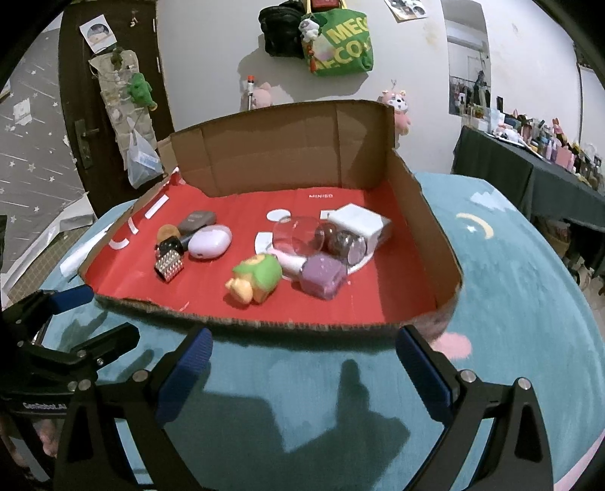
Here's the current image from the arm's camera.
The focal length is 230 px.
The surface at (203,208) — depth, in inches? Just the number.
14
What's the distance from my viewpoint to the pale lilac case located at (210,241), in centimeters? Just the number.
24
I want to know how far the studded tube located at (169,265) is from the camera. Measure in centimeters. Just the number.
22
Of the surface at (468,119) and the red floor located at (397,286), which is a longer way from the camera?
surface at (468,119)
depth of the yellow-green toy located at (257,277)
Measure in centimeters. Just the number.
18
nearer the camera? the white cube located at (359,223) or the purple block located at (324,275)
purple block
